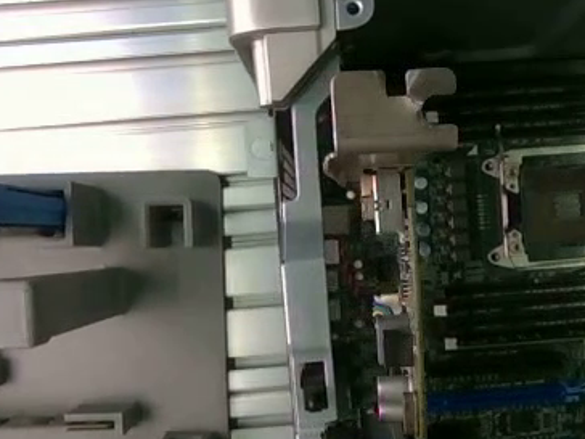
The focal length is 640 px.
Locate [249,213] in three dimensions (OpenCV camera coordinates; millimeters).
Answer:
(-26, -4, 415)

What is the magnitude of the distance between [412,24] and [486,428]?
24.7cm

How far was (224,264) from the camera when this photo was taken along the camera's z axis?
415 mm

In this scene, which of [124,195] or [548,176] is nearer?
[548,176]

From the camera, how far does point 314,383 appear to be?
9.60 inches

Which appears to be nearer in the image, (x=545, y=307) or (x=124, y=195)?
(x=545, y=307)

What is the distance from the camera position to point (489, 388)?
0.38 metres

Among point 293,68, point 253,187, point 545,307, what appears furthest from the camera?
point 253,187

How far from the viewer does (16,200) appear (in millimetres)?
332

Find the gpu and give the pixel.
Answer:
(407, 352)

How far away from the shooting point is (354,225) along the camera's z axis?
389 millimetres

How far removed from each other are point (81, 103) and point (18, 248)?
101mm

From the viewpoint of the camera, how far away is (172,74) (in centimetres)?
42.0

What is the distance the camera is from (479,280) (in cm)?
38.3

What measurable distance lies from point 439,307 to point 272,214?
123mm

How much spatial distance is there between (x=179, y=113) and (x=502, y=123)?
0.20 meters

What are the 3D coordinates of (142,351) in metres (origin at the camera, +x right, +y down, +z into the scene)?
(-0.096, 0.086, 0.416)

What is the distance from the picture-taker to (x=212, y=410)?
0.41m
